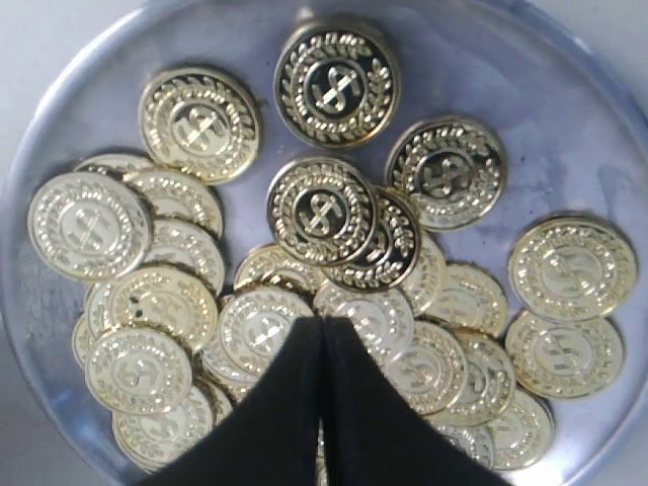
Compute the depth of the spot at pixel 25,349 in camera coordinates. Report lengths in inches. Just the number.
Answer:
6.5
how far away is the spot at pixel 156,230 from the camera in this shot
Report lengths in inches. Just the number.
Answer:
6.0
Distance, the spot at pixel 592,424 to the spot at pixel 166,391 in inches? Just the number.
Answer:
5.6
